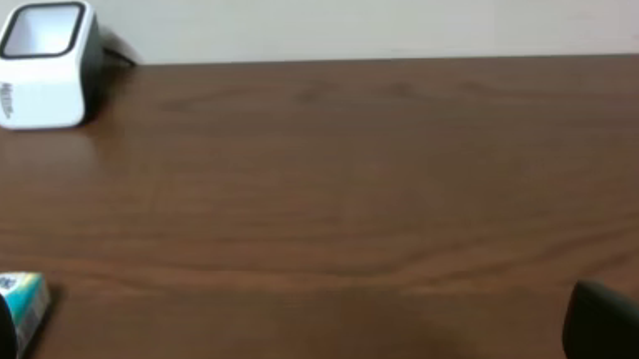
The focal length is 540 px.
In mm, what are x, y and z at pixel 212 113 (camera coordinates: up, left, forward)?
(62, 101, 500)

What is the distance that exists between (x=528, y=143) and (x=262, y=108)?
0.23 m

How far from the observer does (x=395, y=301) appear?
316mm

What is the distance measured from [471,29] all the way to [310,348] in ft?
1.36

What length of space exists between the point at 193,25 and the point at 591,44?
428mm

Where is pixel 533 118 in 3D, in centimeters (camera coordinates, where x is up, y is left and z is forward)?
(5.4, -18.7, 48.7)

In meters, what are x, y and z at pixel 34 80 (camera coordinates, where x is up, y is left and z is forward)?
(0.085, 0.247, 0.445)

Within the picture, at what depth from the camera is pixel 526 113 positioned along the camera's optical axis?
493 mm

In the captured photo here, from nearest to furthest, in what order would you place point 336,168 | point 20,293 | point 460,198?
1. point 20,293
2. point 460,198
3. point 336,168

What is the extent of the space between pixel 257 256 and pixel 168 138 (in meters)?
0.17

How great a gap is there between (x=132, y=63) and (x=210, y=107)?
14.6cm

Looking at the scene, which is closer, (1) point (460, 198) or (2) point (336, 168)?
(1) point (460, 198)

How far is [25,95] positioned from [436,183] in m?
0.35

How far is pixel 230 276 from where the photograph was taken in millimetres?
331

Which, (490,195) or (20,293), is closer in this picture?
(20,293)

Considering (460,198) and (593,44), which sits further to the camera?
(593,44)

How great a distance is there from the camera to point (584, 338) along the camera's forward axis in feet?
0.31

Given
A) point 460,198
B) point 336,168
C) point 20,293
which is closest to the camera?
point 20,293

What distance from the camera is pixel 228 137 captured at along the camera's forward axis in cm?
46.5

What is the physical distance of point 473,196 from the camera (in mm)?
395

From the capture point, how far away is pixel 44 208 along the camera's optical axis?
38.5 cm

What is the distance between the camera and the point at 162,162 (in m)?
0.43

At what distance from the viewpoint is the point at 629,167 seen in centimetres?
42.6
